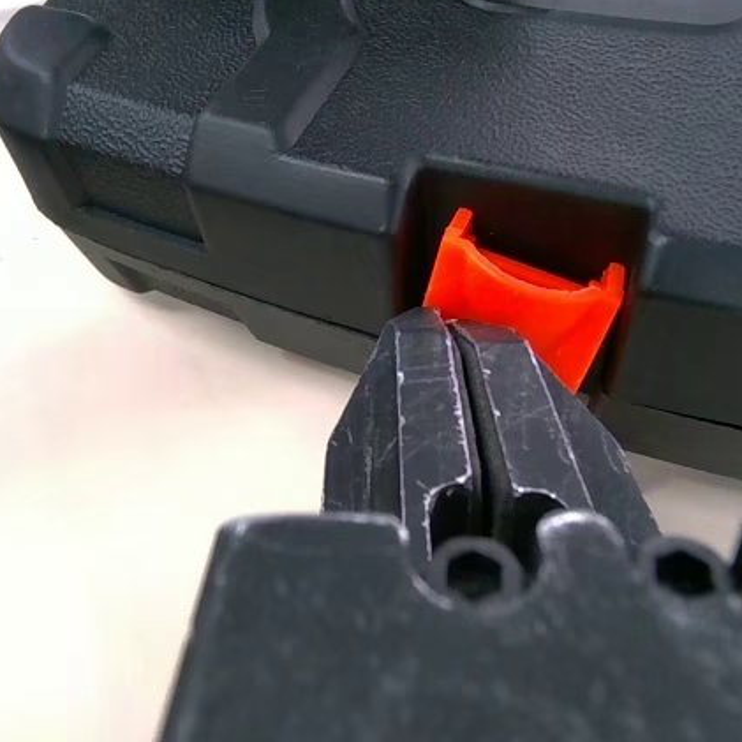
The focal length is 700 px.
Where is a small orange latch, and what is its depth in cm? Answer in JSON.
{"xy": [522, 293], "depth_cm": 9.5}
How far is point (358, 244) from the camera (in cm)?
10.6
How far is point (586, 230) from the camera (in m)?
0.100
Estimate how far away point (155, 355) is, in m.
0.163
